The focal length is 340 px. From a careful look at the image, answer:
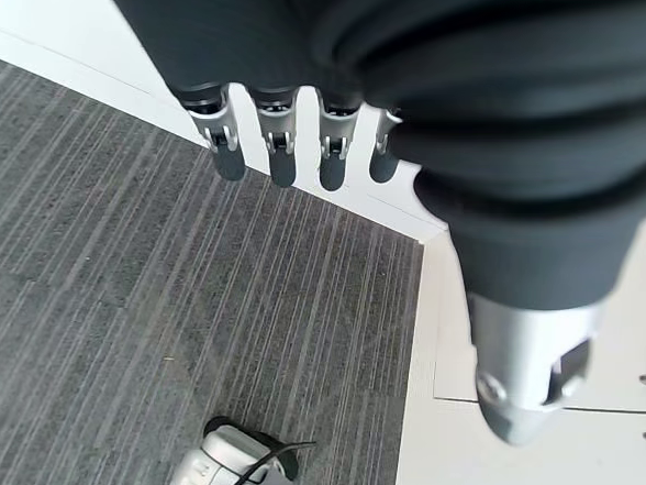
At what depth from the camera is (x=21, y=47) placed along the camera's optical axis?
0.71 metres

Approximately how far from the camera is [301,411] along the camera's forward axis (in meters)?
0.69

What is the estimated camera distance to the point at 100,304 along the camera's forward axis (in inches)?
25.45

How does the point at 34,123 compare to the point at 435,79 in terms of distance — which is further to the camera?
the point at 34,123

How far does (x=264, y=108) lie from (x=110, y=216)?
69.2 cm

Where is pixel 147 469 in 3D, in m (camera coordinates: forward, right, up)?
(0.579, -0.297, -0.384)

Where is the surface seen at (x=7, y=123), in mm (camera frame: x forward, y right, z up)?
(703, -614, 230)

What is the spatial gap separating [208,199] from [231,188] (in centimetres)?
6.0

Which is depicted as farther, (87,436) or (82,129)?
(82,129)

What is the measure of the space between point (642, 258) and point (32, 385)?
0.92m

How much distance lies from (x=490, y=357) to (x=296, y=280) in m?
0.74

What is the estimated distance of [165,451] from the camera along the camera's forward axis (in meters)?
0.60

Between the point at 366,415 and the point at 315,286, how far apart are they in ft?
1.00

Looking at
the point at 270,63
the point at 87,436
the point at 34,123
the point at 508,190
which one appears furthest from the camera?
the point at 34,123

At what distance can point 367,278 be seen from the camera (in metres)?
0.85

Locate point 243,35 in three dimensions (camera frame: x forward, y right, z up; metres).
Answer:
(0.064, -0.014, 0.037)

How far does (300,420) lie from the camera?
2.252ft

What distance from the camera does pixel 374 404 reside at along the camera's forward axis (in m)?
0.75

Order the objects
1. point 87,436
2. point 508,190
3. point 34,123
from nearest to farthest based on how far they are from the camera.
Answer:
1. point 508,190
2. point 87,436
3. point 34,123

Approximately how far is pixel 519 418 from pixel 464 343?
68.0 cm

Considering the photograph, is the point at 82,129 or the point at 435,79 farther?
the point at 82,129

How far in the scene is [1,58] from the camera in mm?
745

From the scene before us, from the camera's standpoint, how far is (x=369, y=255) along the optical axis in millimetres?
880
